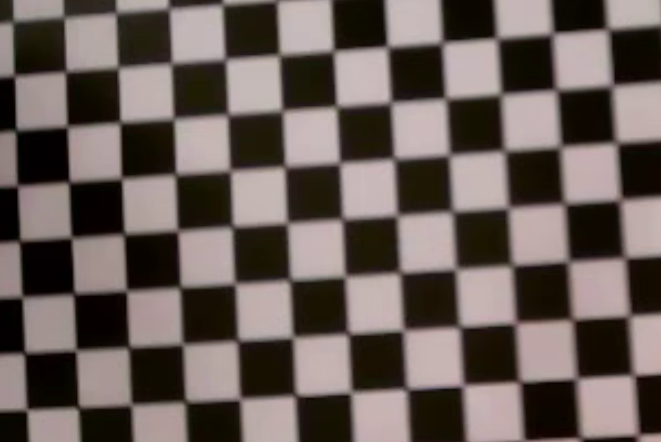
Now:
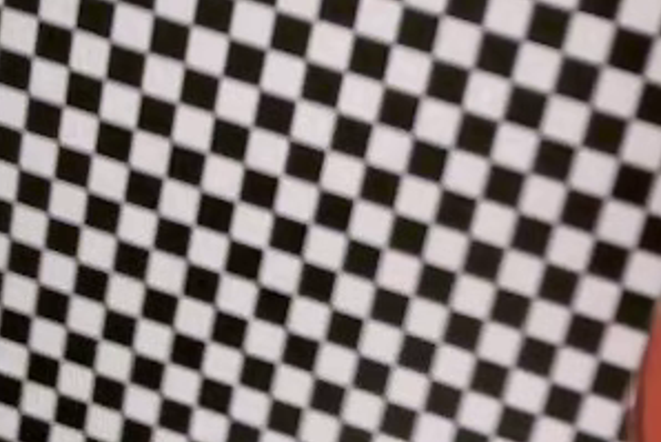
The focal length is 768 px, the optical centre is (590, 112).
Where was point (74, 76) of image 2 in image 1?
out of view
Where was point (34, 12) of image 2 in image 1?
out of view
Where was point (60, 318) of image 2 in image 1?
out of view
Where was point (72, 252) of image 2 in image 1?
out of view
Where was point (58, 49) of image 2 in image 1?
out of view
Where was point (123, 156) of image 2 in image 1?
out of view
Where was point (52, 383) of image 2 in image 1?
out of view
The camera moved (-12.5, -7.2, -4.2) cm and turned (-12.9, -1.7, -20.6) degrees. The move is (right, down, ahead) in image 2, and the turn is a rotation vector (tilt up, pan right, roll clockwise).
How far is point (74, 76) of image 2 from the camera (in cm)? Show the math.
Match in image 1: out of view, so can't triangulate
Depth ≈ 12.2 cm
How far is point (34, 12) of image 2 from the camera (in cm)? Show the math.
Match in image 1: out of view, so can't triangulate
Depth ≈ 12.1 cm
